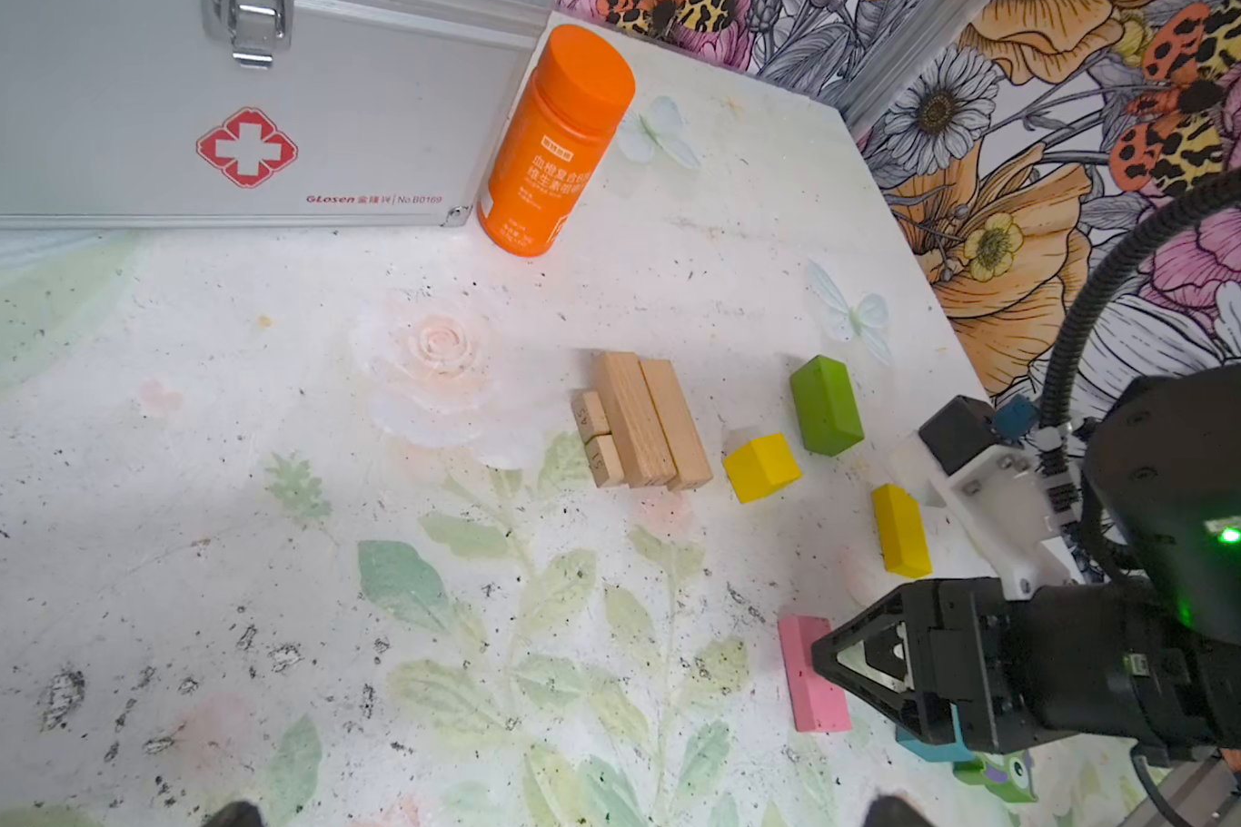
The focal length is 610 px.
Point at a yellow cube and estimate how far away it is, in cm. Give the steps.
Pixel: (762, 467)
Edges: (732, 482), (791, 453)
Apparent size = sqrt((791 - 732)^2 + (482 - 453)^2) = 66 px
True size: about 4.0 cm
Distance = focal length * true size / apparent size = 610 * 4.0 / 66 = 37.0 cm
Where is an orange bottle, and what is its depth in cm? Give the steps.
Pixel: (580, 88)
Edges: (510, 122), (596, 163)
Apparent size = sqrt((596 - 510)^2 + (163 - 122)^2) = 95 px
True size: about 5.0 cm
Distance = focal length * true size / apparent size = 610 * 5.0 / 95 = 32.1 cm
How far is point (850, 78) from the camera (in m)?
0.747
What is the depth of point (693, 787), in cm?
30.5
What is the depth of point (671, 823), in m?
0.293
